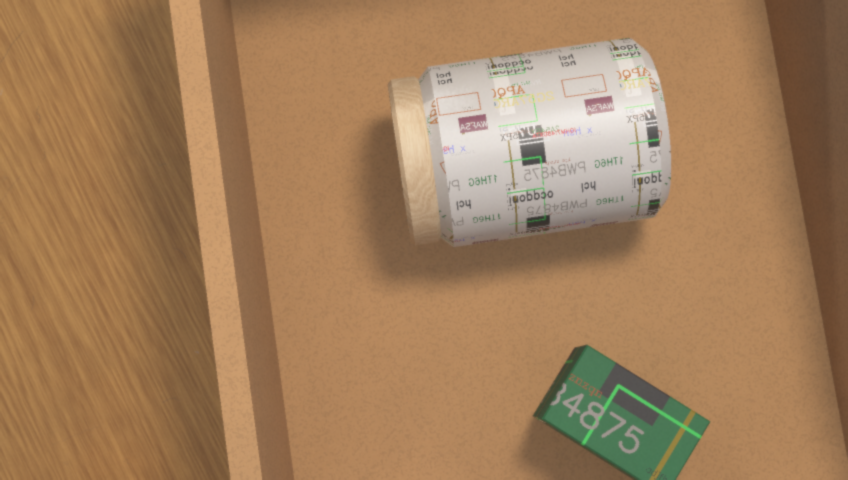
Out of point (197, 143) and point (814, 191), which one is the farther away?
Point (814, 191)
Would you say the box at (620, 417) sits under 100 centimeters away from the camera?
Yes
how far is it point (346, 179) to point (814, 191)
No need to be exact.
23 centimeters
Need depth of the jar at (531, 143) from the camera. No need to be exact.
57 centimeters
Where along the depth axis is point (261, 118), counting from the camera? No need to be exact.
66 centimeters
